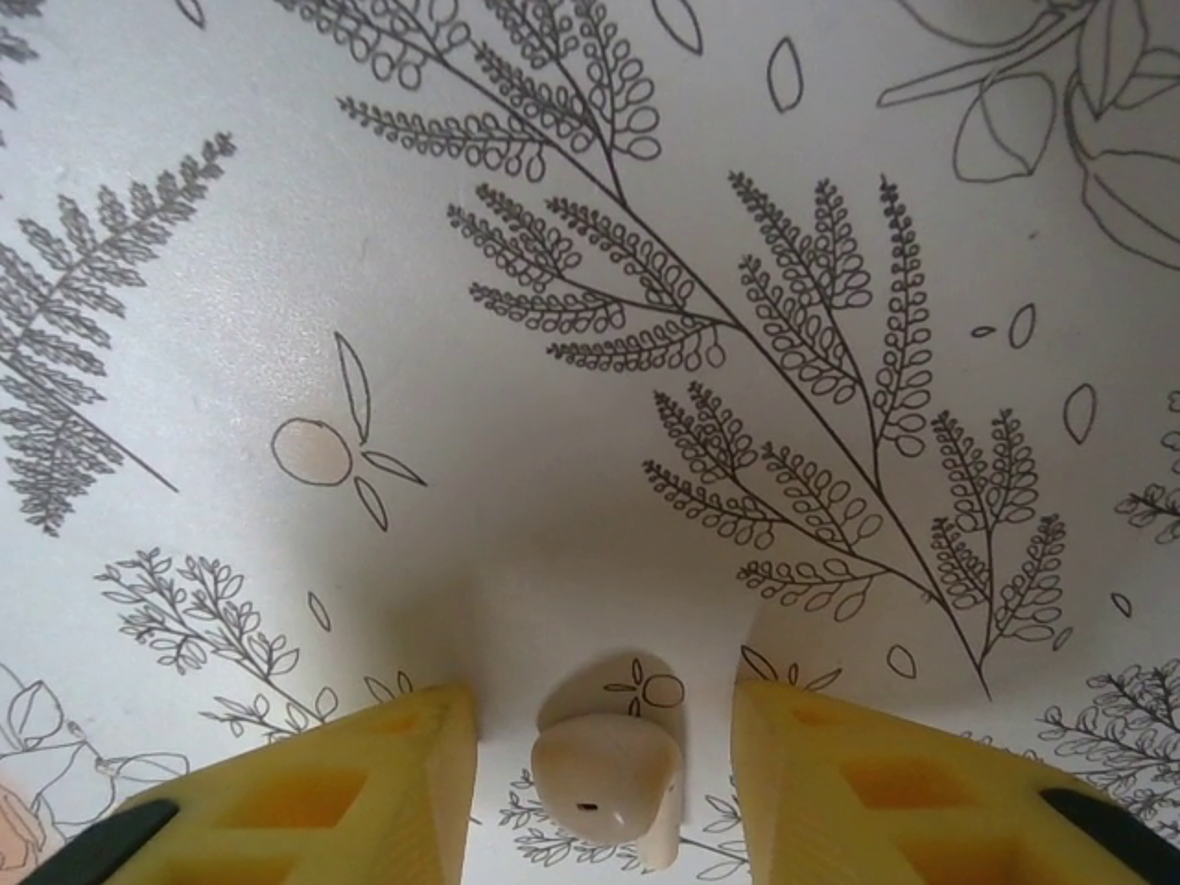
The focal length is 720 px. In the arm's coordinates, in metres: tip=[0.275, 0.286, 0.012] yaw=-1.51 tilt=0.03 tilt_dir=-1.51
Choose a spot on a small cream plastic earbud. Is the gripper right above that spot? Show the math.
Small cream plastic earbud: at (605, 775)
Going straight down, the gripper lands at: (604, 716)
Error right in the image ~ 0.000 m
Error up in the image ~ -0.005 m
Image right, in the arm's axes = (cos(yaw), sin(yaw)) = (cos(-1.51), sin(-1.51)) = (0.061, -0.998)
Image up, in the arm's axes = (-sin(yaw), cos(yaw)) = (0.998, 0.061)
Move = error right * image right + error up * image up = 0.000 * (0.061, -0.998) + (-0.005) * (0.998, 0.061) = (-0.005, 0.000) m
New position = tip + move = (0.275, 0.286) + (-0.005, 0.000) = (0.270, 0.286) m
Distance to move = sqrt((-0.005)**2 + 0.000**2) = 0.005 m
Lined up (within 0.02 m)? 0.005 < 0.02, so yes
